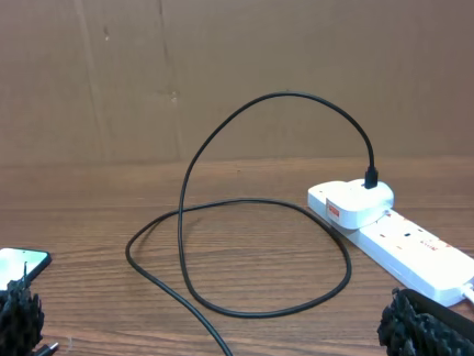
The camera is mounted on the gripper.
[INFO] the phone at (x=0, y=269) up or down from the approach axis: down
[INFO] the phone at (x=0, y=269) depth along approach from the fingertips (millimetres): 247
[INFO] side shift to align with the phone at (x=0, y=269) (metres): 0.25 to the left
